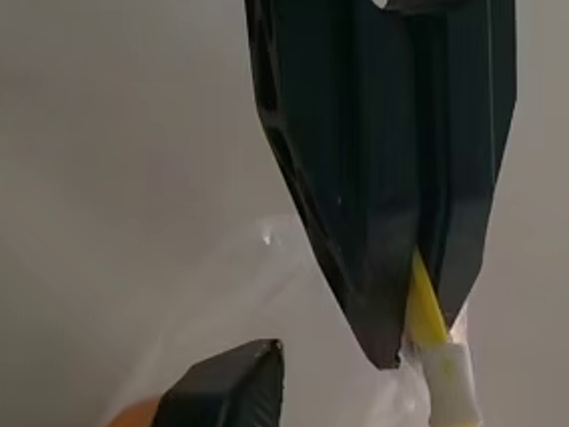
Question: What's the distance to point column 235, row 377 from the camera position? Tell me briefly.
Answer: In this image, the depth of point column 235, row 377 is roughly 8.1 cm.

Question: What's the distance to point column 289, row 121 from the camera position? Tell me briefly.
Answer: In this image, the depth of point column 289, row 121 is roughly 9.5 cm.

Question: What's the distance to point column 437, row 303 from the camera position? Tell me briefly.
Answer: In this image, the depth of point column 437, row 303 is roughly 10.7 cm.

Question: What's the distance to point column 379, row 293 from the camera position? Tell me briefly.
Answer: In this image, the depth of point column 379, row 293 is roughly 10.5 cm.

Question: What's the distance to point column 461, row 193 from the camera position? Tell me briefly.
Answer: In this image, the depth of point column 461, row 193 is roughly 10.0 cm.

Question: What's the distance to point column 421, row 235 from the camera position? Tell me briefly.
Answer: In this image, the depth of point column 421, row 235 is roughly 10.4 cm.

